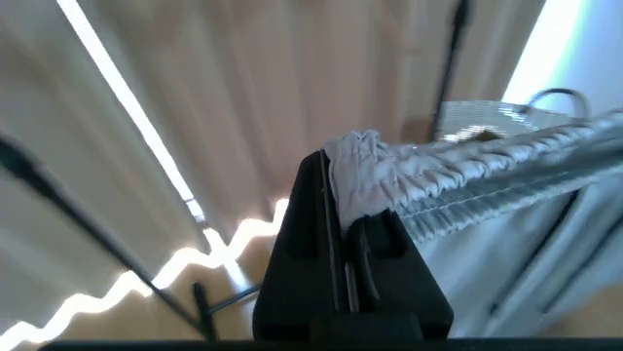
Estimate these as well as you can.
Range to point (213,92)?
75.8 centimeters

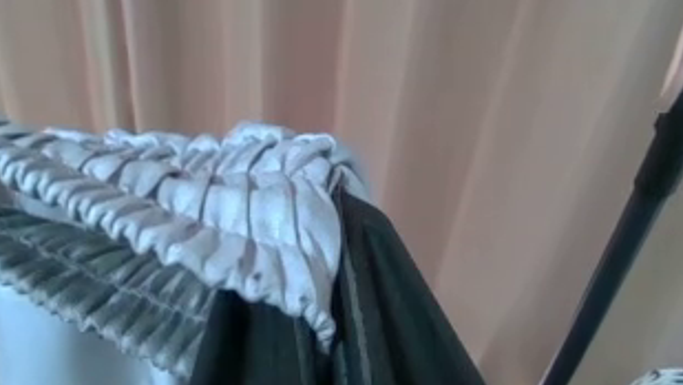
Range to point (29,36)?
94.5 centimeters

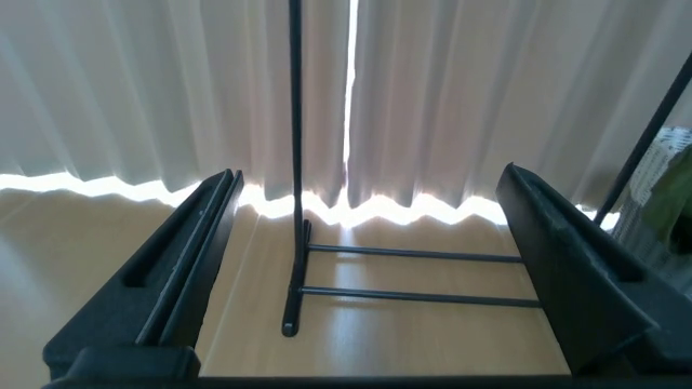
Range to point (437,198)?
120.4 centimeters

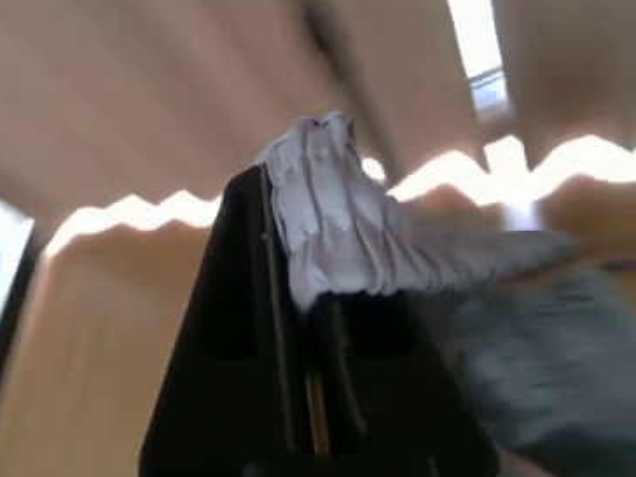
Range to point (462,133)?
108.9 centimeters

